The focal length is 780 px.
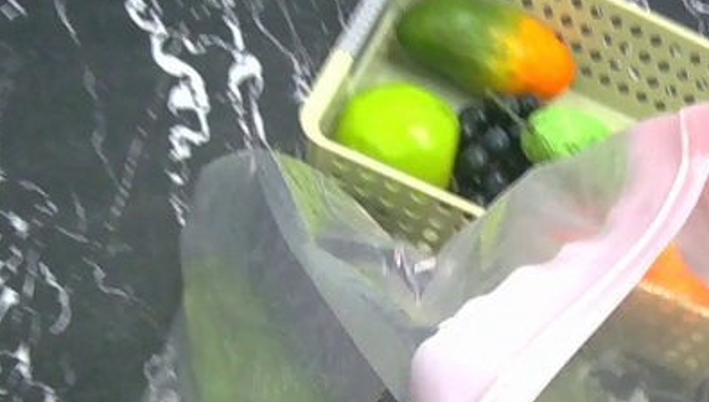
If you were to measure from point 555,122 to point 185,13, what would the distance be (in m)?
0.26

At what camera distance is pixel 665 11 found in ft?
2.13

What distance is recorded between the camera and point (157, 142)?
49.0cm

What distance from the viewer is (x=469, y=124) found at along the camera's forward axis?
48.2cm

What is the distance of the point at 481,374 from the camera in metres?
0.10

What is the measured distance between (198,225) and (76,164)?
0.08 meters

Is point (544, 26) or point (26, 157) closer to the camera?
point (26, 157)

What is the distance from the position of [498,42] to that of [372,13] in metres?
0.10

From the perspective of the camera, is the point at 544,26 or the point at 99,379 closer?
the point at 99,379

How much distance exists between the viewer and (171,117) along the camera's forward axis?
1.646 feet

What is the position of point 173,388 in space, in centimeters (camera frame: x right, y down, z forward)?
(-9.2, 9.6, 39.9)

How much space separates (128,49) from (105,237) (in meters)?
0.14

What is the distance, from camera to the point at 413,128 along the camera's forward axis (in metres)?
0.43

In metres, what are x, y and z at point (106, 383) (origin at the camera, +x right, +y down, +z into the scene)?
(-0.126, 0.094, 0.405)

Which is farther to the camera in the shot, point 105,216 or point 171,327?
point 105,216

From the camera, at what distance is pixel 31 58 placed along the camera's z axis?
0.51 m

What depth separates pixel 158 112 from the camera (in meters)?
0.50

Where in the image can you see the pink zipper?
(557, 277)
